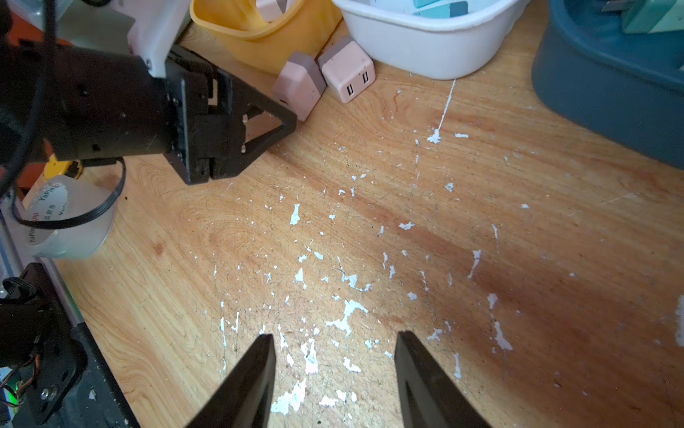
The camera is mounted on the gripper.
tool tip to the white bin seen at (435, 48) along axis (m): 0.15
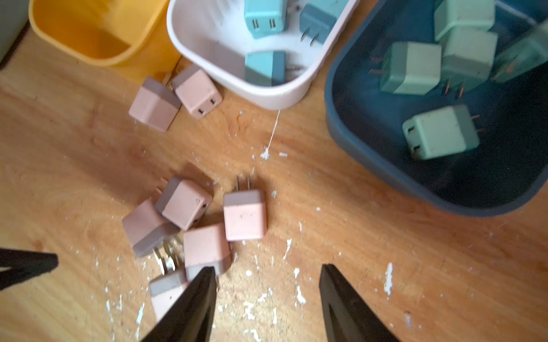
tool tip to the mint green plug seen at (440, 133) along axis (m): 0.11
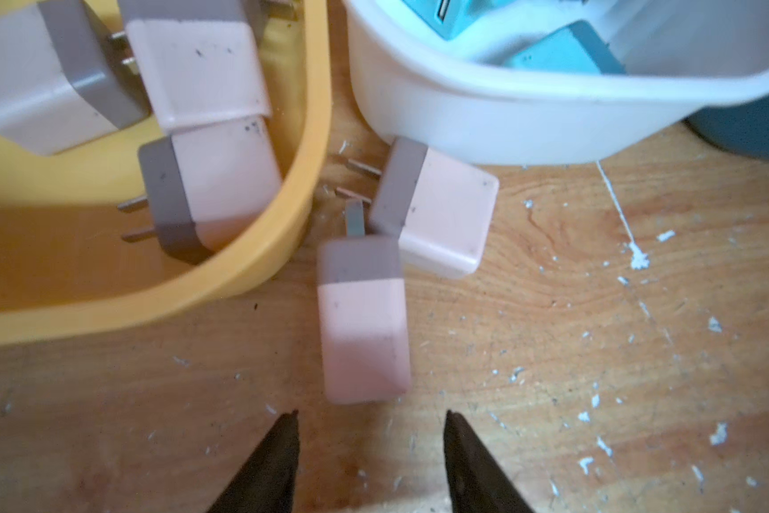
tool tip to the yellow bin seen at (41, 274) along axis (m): 0.04
